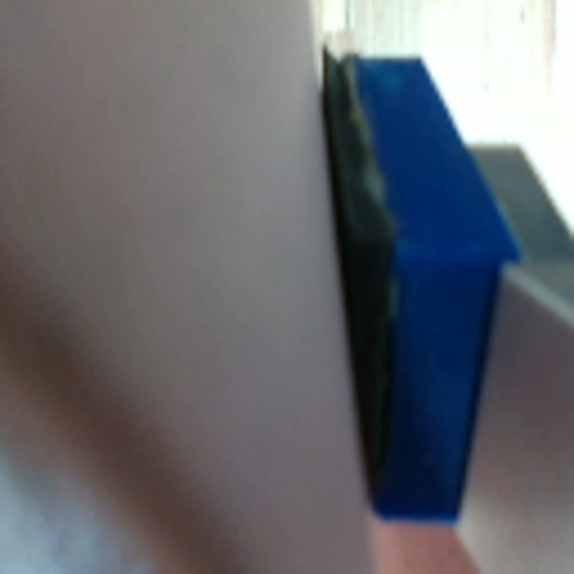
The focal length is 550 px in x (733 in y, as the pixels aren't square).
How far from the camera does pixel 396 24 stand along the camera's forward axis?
57.6cm

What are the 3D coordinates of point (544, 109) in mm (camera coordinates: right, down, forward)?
(268, -137, 584)

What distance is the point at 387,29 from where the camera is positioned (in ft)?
1.90

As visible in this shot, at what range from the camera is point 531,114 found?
58.6cm

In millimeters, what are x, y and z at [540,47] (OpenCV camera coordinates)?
(257, -182, 569)

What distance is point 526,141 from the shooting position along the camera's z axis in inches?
23.36

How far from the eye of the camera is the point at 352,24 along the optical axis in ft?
1.90

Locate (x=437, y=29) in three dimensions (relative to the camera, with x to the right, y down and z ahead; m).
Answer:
(0.153, -0.197, 0.574)

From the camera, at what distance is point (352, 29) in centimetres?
58.1

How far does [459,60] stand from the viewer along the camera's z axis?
1.900 feet

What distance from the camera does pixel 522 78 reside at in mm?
578

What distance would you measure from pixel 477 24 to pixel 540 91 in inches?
3.34

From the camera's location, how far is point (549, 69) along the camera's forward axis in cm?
57.3
